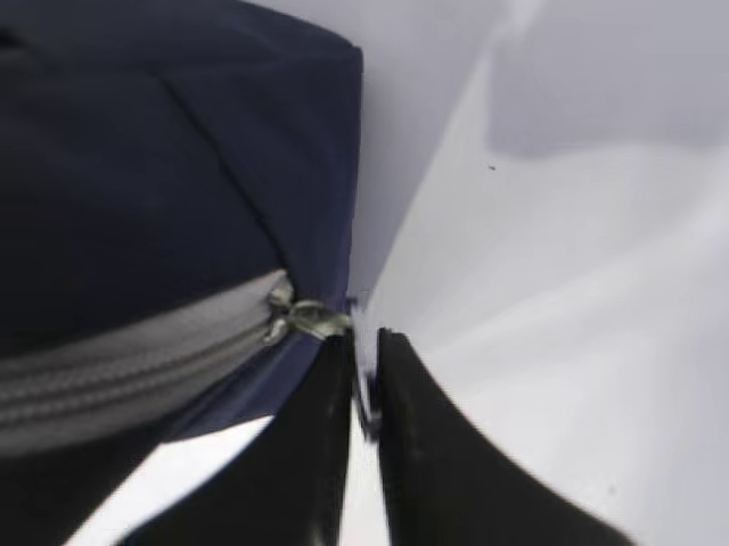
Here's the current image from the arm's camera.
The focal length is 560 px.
[request] Which has the larger depth value, the spot at (235, 489) or the spot at (689, 56)?
[reply] The spot at (689, 56).
[request] Depth to the spot at (538, 56), please.
[reply] 7.1 in.
[request] Can you tell if the spot at (463, 180) is more than 4 in away from the camera? Reply YES or NO.
[reply] YES.
[request] What is the distance between the spot at (538, 56) and the spot at (235, 489), measured point to point?
[reply] 6.4 in.
[request] How far from the spot at (463, 180) is the spot at (427, 175)?
[reply] 0.5 in.
